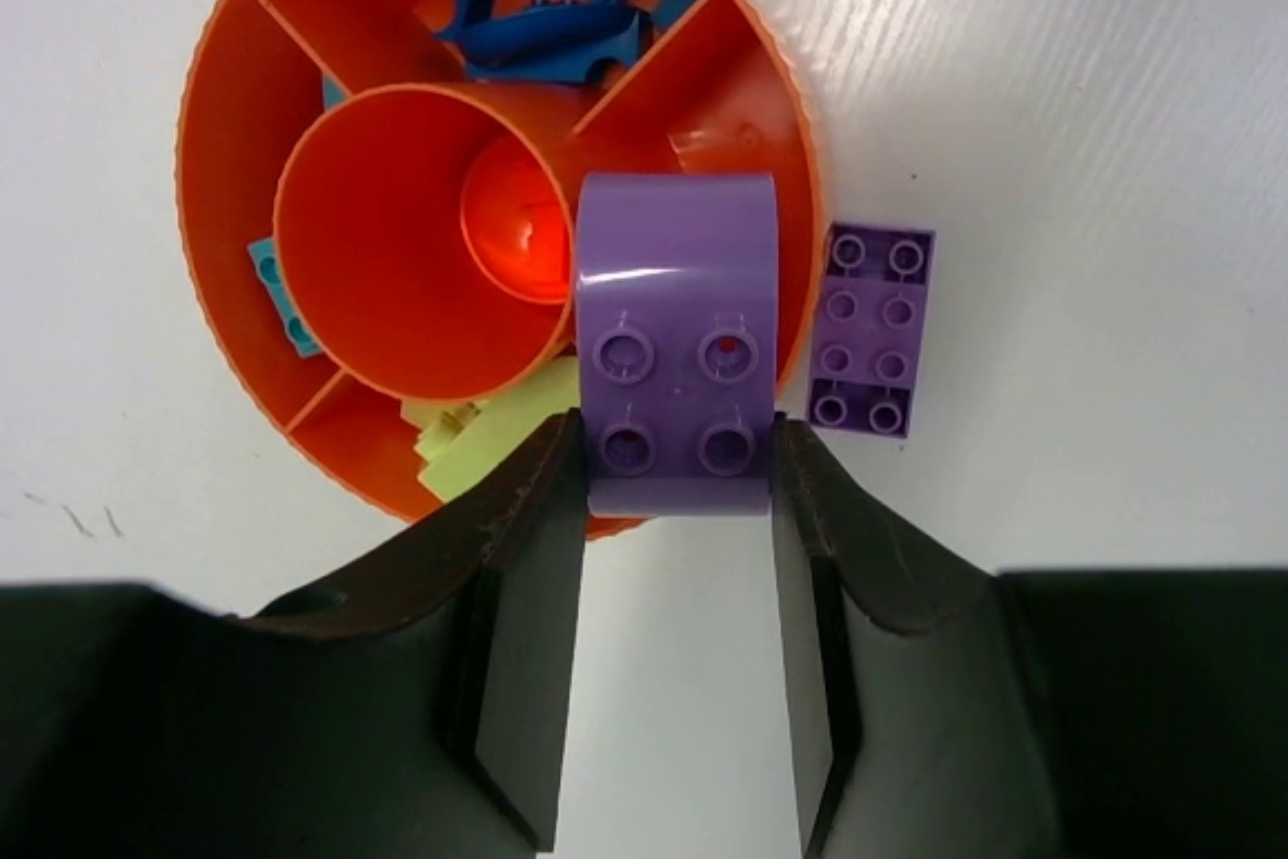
Set the gripper width for the purple lego at (675, 299): how wide is it? A rough figure will do. Answer: Roughly 3 centimetres.
How much length does the purple lego at (675, 299) have? A rough figure will do. Answer: Roughly 5 centimetres.
The purple lego at (675, 299) is how far from the camera? A rough figure will do. Answer: Roughly 13 centimetres.
